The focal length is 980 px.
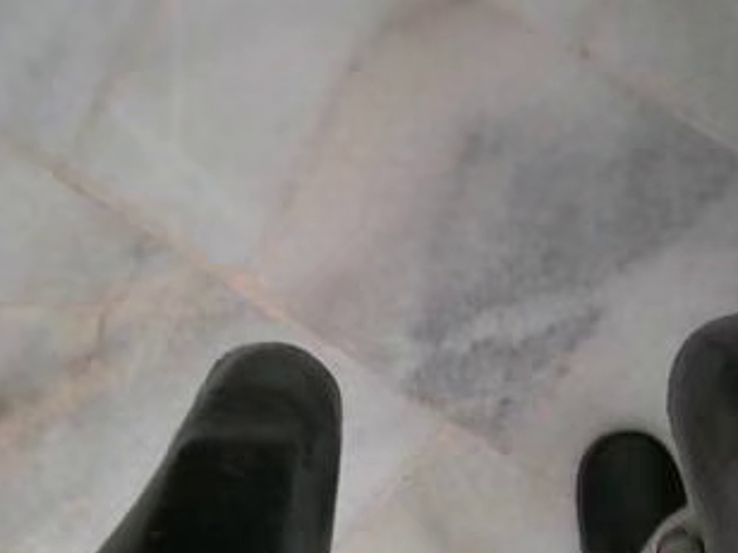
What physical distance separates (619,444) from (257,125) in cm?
32.0

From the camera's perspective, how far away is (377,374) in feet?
2.113

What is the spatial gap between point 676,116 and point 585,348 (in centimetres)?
16.4

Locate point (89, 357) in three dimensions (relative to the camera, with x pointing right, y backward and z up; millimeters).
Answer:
(-187, -671, -56)

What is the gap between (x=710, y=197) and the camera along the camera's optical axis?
2.049 feet

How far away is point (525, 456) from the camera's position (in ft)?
2.055

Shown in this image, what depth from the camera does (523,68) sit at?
2.124 feet

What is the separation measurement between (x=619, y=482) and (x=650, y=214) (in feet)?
0.577

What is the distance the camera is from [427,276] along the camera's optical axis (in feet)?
2.116

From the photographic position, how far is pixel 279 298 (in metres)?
0.657

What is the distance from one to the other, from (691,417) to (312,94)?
590mm

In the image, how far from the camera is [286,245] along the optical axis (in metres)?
0.659

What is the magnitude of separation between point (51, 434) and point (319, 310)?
202 millimetres

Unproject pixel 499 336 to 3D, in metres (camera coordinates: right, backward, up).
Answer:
(0.087, -0.635, -0.040)

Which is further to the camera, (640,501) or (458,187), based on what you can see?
(458,187)

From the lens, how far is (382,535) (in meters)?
0.634

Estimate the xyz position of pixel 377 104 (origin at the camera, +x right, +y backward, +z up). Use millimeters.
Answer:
(7, -658, 114)

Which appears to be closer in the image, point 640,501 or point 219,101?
point 640,501

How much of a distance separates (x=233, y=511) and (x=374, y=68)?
0.610 m

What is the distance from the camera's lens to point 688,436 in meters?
0.096
